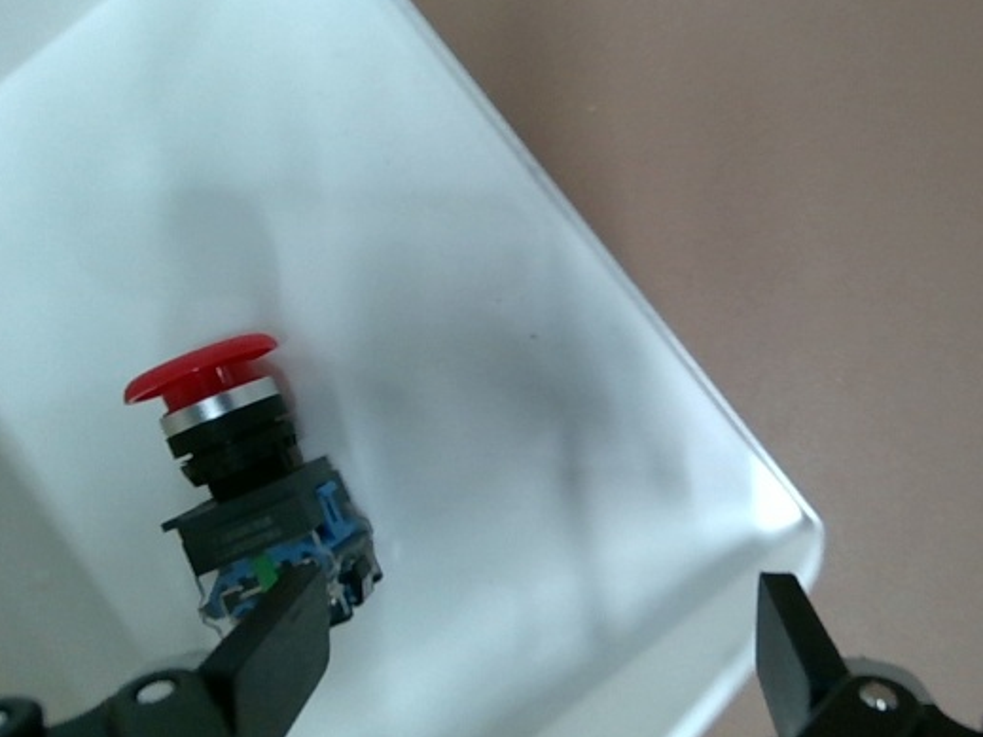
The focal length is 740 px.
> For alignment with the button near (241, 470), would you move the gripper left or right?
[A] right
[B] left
B
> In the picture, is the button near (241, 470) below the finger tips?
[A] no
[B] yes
A
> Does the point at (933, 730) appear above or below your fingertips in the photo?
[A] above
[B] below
B
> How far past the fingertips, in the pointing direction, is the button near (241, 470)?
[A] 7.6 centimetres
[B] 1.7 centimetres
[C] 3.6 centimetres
C
